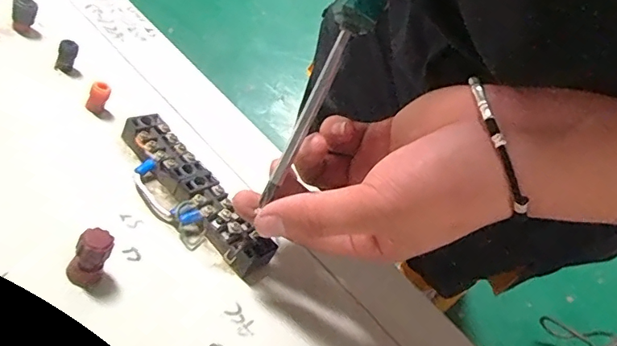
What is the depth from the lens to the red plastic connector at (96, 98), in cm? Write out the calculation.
Opposite edges: (103, 82), (92, 113)
Real span across the view ≈ 2.1 cm
Span in pixels = √((103 − 92)² + (113 − 82)²) = 33 px
Focal length ≈ 480 px
Distance from the camera = focal length × real span / span in pixels = 480 × 2.1 / 33 = 30.5 cm
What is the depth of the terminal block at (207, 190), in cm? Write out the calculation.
Opposite edges: (123, 126), (261, 278)
Real span across the view ≈ 11.9 cm
Span in pixels = √((261 − 123)² + (278 − 126)²) = 205 px
Distance from the camera = focal length × real span / span in pixels = 480 × 11.9 / 205 = 27.9 cm
